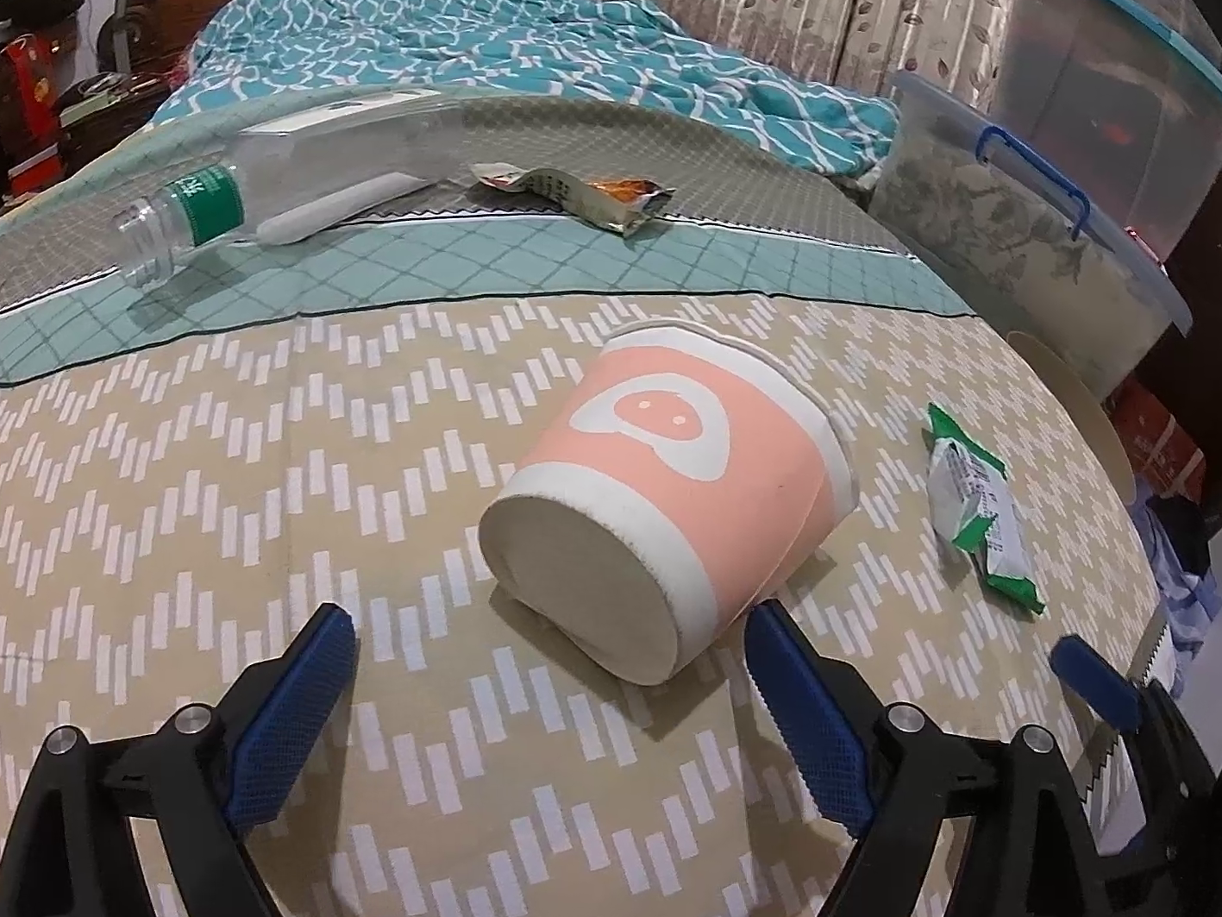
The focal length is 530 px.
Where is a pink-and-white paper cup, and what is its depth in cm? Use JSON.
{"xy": [654, 488], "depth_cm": 9.7}
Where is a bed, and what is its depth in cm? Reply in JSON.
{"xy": [136, 497], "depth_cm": 12.6}
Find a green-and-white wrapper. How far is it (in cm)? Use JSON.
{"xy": [977, 505], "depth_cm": 15.1}
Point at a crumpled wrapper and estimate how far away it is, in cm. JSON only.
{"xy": [576, 195], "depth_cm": 26.7}
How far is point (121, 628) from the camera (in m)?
0.10
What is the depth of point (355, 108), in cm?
21.0
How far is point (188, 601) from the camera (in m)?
0.11
